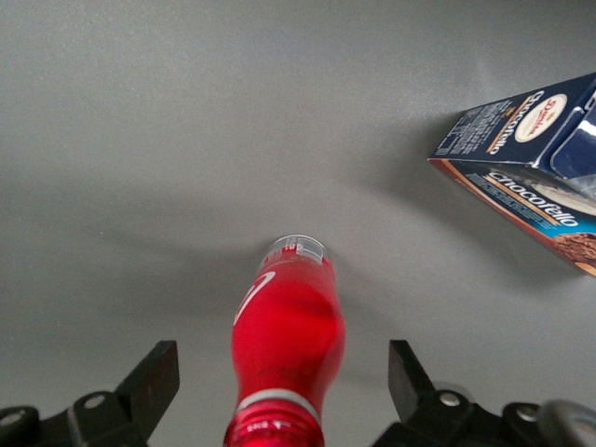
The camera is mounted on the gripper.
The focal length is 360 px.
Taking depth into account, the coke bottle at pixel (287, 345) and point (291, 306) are 0.019 m apart.
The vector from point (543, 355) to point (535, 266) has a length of 0.076 m.
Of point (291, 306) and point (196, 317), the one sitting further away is point (196, 317).
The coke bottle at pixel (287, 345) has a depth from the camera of 0.130 m.
